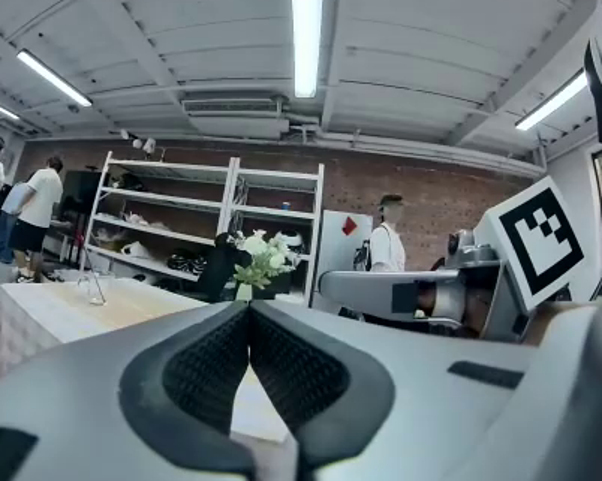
> Can you tell how far the surface at (38, 126) is from the camera in metres? Number only.
2.43
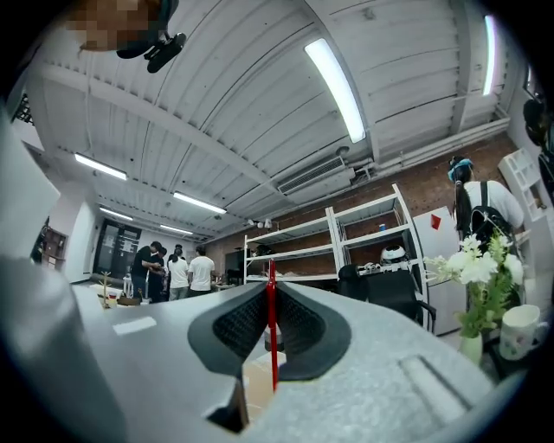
> Can you tell how far the surface at (248, 162) is from the camera in metres? Number only.
2.13
